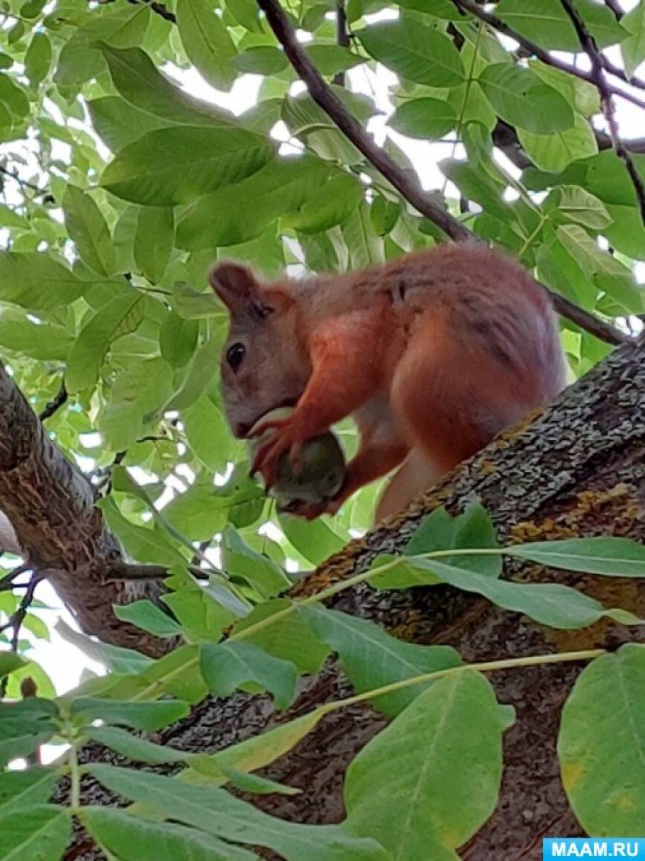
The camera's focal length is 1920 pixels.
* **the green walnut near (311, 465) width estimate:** 41 millimeters
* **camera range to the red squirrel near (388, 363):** 891 millimeters
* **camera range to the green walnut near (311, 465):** 906 millimeters
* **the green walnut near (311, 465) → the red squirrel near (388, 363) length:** 62 millimeters
